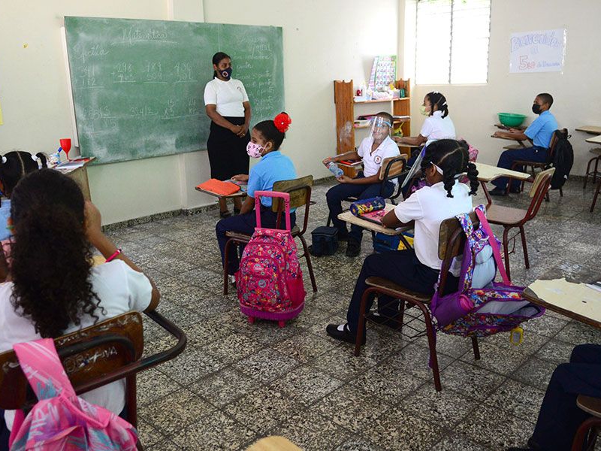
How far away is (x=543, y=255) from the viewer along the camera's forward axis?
4.31 meters

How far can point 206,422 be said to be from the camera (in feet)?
7.62

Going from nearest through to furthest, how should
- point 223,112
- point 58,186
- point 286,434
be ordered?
point 58,186, point 286,434, point 223,112

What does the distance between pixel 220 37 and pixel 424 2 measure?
4046 mm

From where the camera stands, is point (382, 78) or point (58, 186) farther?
point (382, 78)

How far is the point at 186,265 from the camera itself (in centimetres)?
428

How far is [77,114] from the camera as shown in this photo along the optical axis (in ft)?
16.0

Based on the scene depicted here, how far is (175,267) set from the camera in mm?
4261

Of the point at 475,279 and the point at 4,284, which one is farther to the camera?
the point at 475,279

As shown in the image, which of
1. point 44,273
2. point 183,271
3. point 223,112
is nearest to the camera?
point 44,273

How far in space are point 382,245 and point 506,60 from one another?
4.72 meters

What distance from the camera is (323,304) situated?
11.5ft

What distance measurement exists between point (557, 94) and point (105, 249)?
6.88 meters

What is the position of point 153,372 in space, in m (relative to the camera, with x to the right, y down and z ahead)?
(-0.78, 0.78, 2.75)

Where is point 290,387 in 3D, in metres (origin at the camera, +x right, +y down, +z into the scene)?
(-0.05, 0.80, 2.58)

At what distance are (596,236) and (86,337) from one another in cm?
470

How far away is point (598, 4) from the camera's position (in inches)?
258

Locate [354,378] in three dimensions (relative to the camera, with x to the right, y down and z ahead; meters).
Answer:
(0.27, 0.78, 2.64)

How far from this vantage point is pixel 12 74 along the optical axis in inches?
177

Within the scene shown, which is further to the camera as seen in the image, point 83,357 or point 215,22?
point 215,22

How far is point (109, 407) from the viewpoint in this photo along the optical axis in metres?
1.50

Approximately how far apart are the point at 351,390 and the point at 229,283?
167 cm

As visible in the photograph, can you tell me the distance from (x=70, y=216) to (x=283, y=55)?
5614 millimetres
